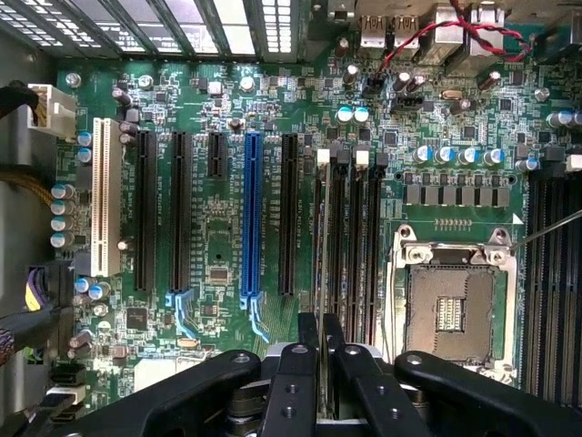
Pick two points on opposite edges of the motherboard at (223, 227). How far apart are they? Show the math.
Real size ≈ 27.2 cm
Opposite edges: (53, 236), (527, 212)
Apparent size = √((527 - 53)² + (236 - 212)²) = 475 px
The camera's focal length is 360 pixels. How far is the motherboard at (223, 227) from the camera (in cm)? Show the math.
Depth = focal length × real size / apparent size = 360 × 27.2 / 475 = 20.6 cm
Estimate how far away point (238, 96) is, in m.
0.207
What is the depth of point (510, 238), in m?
0.208
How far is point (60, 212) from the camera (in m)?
0.198
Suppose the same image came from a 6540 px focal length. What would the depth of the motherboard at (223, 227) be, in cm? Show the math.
Depth = focal length × real size / apparent size = 6540 × 27.2 / 475 = 374.5 cm
